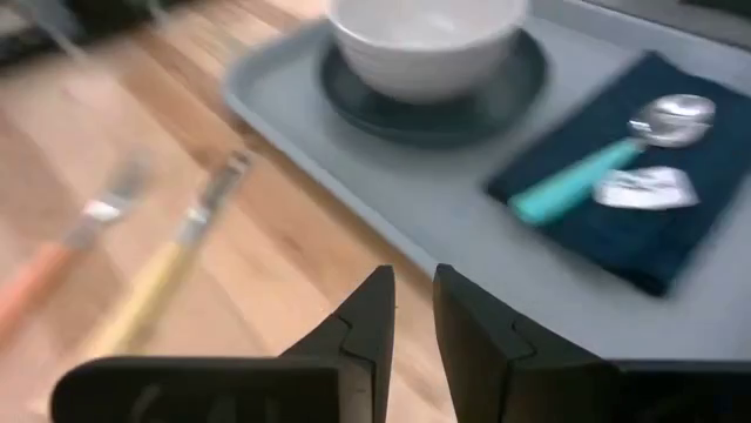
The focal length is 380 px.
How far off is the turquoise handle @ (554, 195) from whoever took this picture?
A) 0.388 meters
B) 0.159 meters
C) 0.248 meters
C
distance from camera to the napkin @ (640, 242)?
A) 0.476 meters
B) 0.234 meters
B
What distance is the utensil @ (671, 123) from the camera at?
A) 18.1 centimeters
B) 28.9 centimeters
B
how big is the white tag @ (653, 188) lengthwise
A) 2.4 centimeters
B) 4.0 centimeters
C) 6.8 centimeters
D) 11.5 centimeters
C
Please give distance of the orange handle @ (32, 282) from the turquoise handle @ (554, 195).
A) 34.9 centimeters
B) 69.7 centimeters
A
